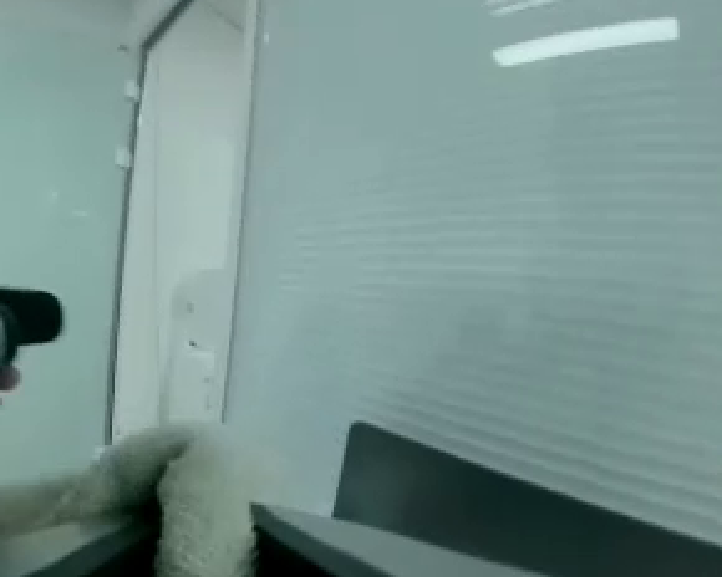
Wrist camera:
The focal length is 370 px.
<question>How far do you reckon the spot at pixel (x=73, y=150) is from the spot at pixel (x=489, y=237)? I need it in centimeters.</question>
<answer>It comes to 166.3 centimeters.</answer>
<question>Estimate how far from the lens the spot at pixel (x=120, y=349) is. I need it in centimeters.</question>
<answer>Depth: 148.0 centimeters.</answer>
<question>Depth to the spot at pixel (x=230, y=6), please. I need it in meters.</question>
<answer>About 1.261 meters from the camera.</answer>
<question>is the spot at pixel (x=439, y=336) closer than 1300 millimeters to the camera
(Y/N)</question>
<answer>Y.</answer>
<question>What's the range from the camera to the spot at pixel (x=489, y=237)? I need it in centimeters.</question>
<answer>The spot at pixel (x=489, y=237) sits about 52.5 centimeters away.</answer>
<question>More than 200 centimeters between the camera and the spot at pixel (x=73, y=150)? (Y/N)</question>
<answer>N.</answer>
